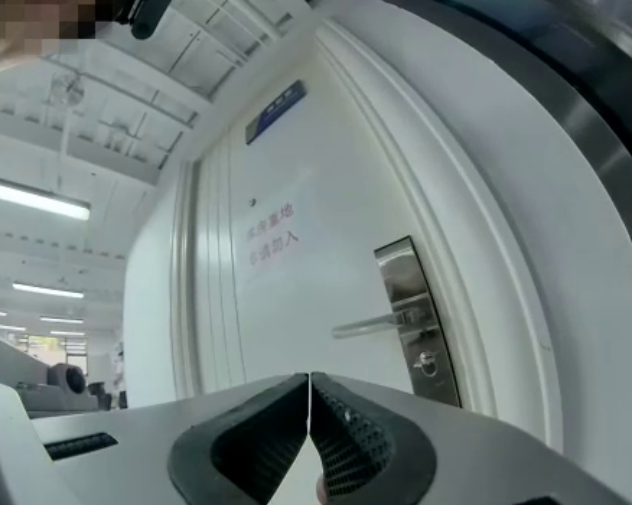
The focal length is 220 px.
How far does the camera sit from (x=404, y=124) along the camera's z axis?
35.8 centimetres

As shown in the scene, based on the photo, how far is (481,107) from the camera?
0.952ft

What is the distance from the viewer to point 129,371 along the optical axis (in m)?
1.039

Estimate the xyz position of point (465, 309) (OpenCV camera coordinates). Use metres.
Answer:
(0.200, 0.073, 0.255)

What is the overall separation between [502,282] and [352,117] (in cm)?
47.4

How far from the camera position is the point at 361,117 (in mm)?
475

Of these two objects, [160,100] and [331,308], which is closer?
[331,308]

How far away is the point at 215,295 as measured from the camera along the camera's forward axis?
0.646 m

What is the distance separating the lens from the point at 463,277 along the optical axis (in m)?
0.264

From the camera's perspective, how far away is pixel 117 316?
109.79 inches

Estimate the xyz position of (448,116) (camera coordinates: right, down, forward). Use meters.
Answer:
(0.232, -0.241, 0.322)

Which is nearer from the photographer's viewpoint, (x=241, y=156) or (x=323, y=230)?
(x=323, y=230)

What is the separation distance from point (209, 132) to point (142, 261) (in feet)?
3.023

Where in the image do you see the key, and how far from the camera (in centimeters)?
(423, 362), 28.8 centimeters

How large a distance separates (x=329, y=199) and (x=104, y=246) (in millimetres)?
2820

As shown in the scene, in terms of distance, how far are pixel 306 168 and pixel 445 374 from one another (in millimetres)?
522

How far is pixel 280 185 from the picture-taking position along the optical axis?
0.582m
